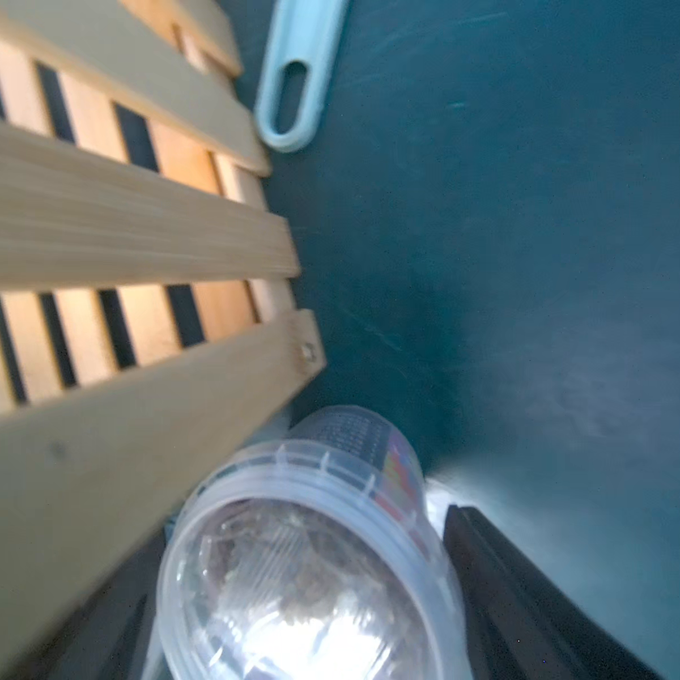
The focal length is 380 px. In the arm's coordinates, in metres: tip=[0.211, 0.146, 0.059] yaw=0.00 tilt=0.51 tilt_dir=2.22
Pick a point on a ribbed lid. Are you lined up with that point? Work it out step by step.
Ribbed lid: pixel (302, 560)
Going straight down, the gripper lands at: (301, 536)
Gap right in the image ≈ 0.004 m
Gap up in the image ≈ 0.003 m
Image right, in the arm's axes = (cos(yaw), sin(yaw)) = (cos(0.00), sin(0.00)) = (1.000, 0.000)
Image up, in the arm's axes = (-sin(yaw), cos(yaw)) = (0.000, 1.000)
Move = gap right * image right + gap up * image up = 0.004 * (1.000, 0.000) + 0.003 * (0.000, 1.000) = (0.004, 0.003) m
New position = tip + move = (0.211, 0.146) + (0.004, 0.003) = (0.215, 0.149) m
Length of the move = sqrt(0.004^2 + 0.003^2) = 0.005 m
Lined up (within 0.02 m)? 0.005 < 0.02, so yes
